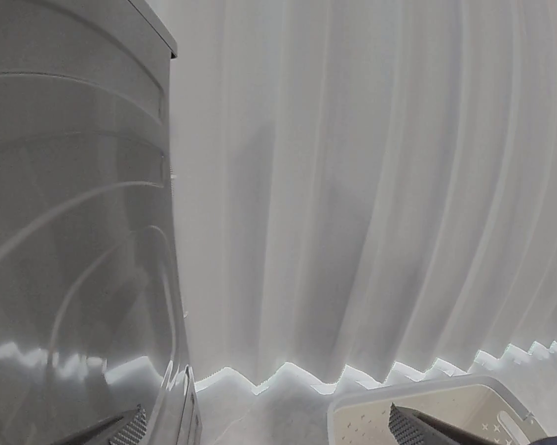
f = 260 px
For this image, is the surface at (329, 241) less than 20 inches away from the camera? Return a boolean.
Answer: False
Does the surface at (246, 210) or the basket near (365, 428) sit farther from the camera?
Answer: surface at (246, 210)
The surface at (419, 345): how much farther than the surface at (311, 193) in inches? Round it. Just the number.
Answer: 5
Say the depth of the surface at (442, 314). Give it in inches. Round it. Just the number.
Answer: 28
